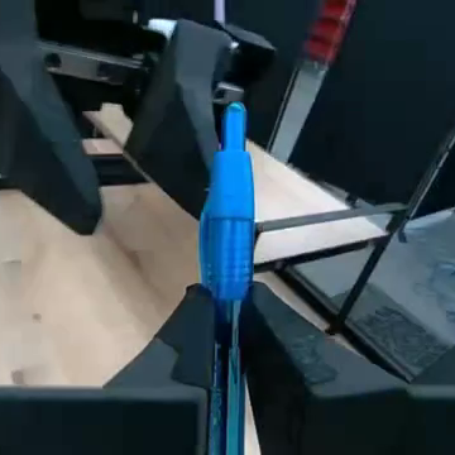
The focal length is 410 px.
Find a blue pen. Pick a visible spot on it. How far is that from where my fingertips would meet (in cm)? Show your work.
Where the fingertips would meet: pixel (225, 299), depth ≈ 10.9 cm
Blue pen: pixel (226, 216), depth ≈ 9.7 cm
Ahead = object depth − fingertip depth = 9.7 − 10.9 = -1.2 cm
Right of the fingertips ≈ -0.1 cm
Down from the fingertips ≈ -2.2 cm
Straight-line distance = √(ahead² + right² + down²) = √((-1.2)² + (-0.1)² + (-2.2)²) = 2.5 cm
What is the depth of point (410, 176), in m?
2.638
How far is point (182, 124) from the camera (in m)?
0.142
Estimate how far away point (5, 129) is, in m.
0.115
